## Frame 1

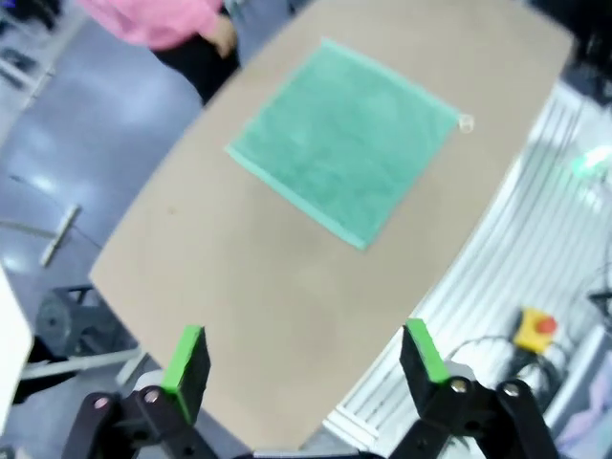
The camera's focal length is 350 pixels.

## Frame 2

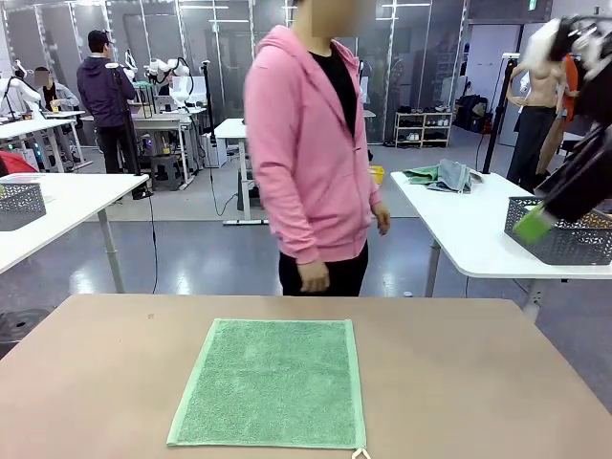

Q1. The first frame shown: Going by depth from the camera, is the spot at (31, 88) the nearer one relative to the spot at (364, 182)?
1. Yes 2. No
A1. 2.

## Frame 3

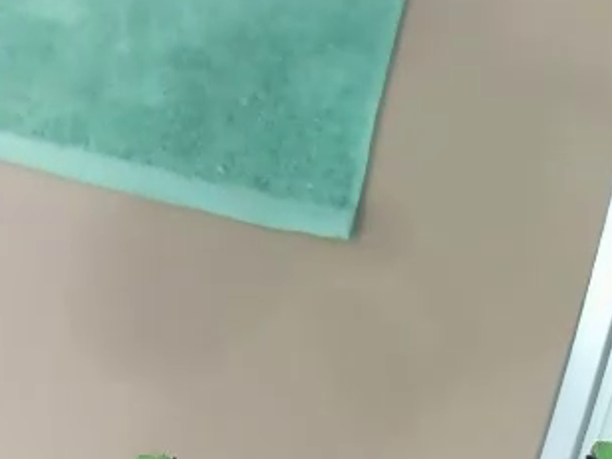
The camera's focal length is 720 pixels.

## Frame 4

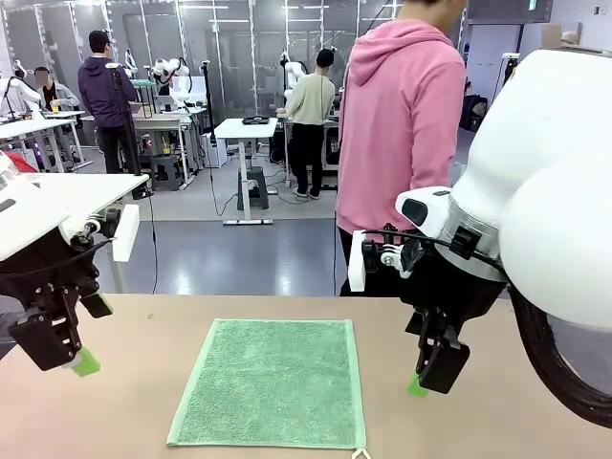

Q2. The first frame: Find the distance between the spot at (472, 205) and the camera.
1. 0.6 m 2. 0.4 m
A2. 1.

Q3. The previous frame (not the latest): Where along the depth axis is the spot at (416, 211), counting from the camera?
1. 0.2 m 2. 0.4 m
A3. 2.

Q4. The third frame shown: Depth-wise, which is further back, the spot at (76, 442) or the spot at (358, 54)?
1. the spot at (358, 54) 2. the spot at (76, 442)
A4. 2.

